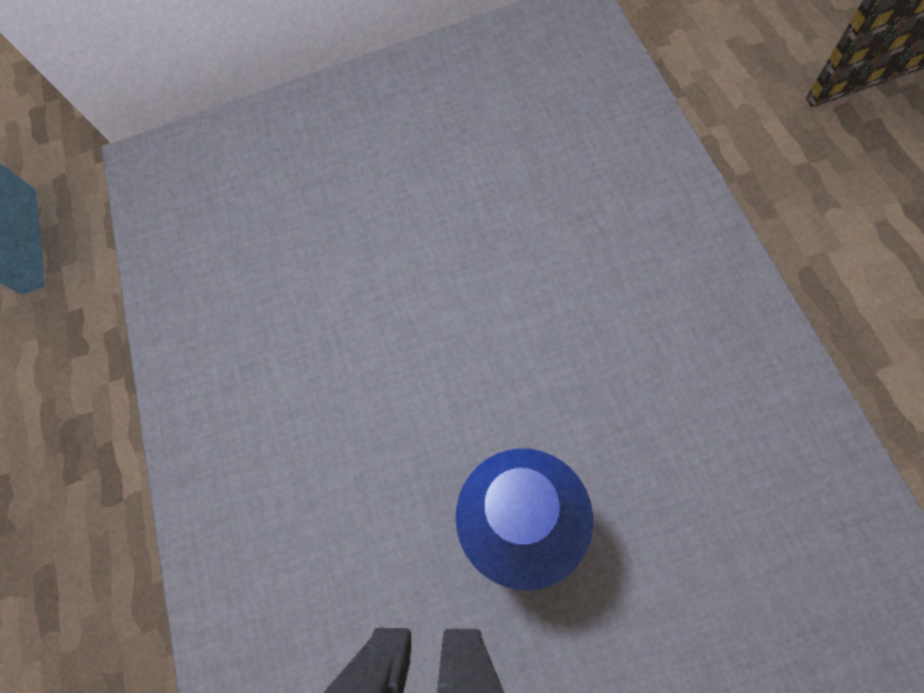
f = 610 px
The TCP, moving up or down in the tool frame to center on pixel (724, 277), needs to go 134 mm up.
Centering the claw on the bottle means moving it 31 mm right and 2 mm up.
As shown by the wrist cam, the gripper reaches pixel (521, 312) in aim by moving up.
Along the tool axis, the bottle sits beyond the tool tip by 109 mm.
The gap from the gripper tips to pixel (218, 602) is around 362 mm.
Measured left/right from the fingertips, pixel (521, 312) sits 49 mm right.
Only counting the approach direction, pixel (521, 312) is forward of the fingertip plane by 347 mm.
